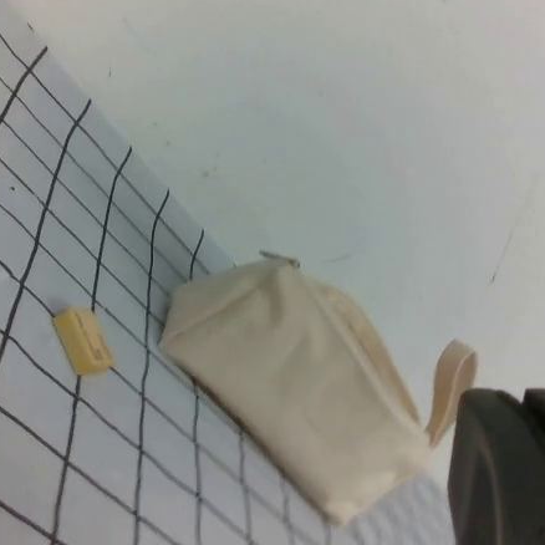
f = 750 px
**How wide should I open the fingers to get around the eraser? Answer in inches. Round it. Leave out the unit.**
1

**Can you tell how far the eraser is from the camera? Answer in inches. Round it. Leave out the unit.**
16

